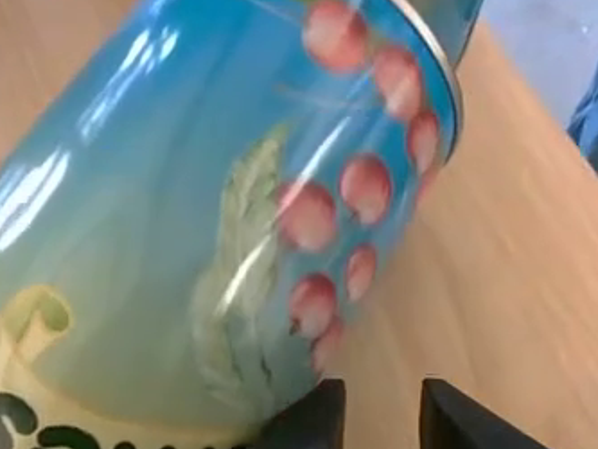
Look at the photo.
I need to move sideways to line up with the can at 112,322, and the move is 3.8 centimetres left.
